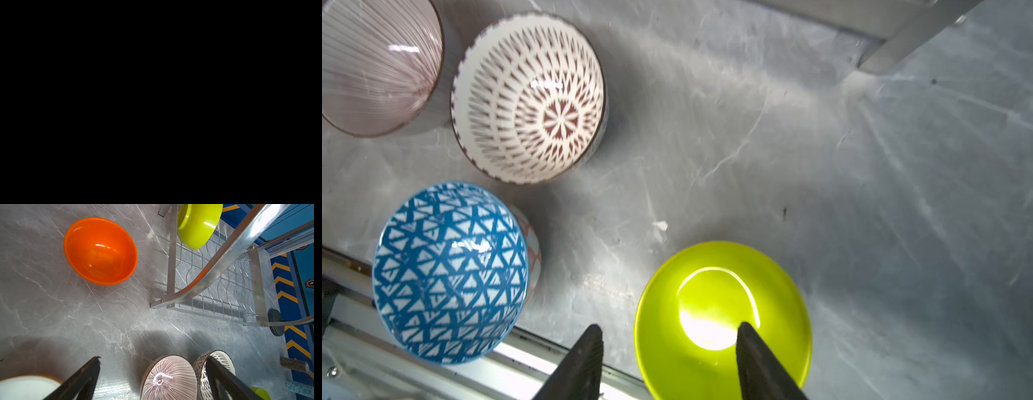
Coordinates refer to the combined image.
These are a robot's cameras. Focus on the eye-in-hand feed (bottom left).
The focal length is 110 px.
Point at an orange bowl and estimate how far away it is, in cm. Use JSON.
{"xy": [100, 251], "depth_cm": 20.9}
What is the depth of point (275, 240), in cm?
36.8
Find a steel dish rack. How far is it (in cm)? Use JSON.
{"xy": [219, 268], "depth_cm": 11.9}
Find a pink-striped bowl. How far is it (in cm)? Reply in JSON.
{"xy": [169, 378], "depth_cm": 23.2}
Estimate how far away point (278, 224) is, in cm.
51.4
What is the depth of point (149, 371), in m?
0.180
